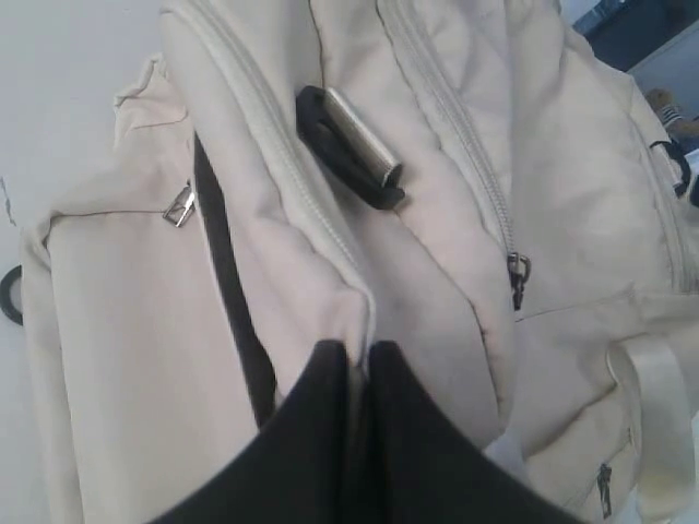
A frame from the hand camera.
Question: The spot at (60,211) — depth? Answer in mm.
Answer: The spot at (60,211) has a depth from the camera of 277 millimeters.

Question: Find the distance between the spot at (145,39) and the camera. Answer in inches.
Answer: The camera is separated from the spot at (145,39) by 15.6 inches.

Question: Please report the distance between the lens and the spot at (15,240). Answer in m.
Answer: Measured from the camera, the spot at (15,240) is 0.271 meters away.

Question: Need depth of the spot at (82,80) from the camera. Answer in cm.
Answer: The spot at (82,80) lies at roughly 34.9 centimeters from the camera.

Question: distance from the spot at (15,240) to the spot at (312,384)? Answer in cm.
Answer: Measured point to point, the spot at (15,240) and the spot at (312,384) are 24.0 centimeters apart.

